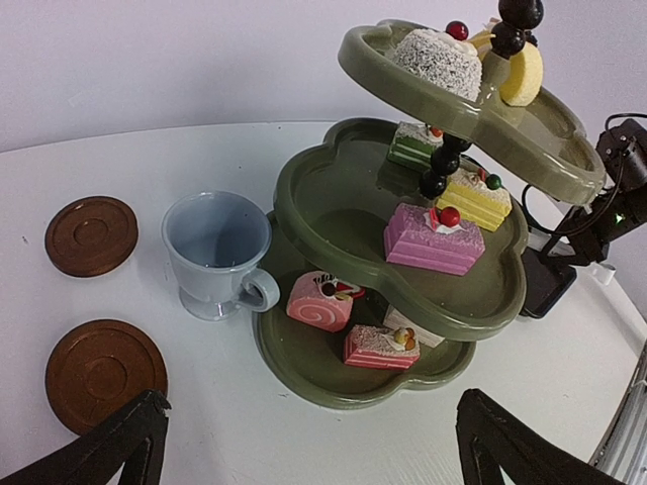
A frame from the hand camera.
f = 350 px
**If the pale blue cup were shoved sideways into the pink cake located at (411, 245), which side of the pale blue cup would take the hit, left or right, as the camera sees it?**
right

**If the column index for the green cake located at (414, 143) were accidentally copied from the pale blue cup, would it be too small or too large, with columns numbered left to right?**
too small

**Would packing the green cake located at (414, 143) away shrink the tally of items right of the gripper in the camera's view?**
yes

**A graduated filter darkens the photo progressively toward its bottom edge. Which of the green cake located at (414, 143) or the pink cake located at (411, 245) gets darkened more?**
the pink cake

